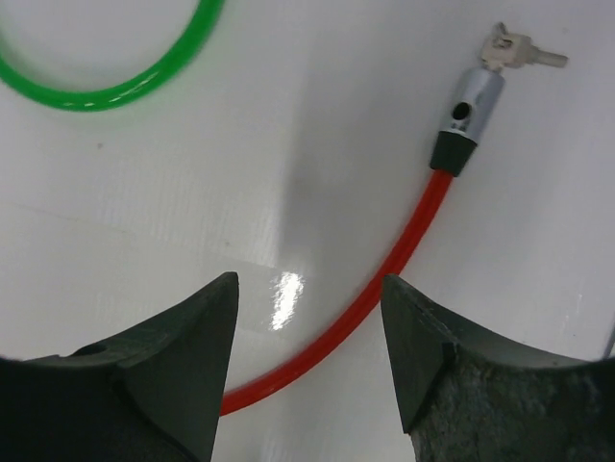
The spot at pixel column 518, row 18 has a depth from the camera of 22.8 cm.
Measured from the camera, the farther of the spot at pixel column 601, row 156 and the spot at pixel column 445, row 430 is the spot at pixel column 601, row 156.
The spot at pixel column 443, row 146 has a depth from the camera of 22.4 cm.
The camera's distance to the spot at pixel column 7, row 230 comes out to 27.1 cm.
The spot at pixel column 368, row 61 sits 23.8 cm from the camera.
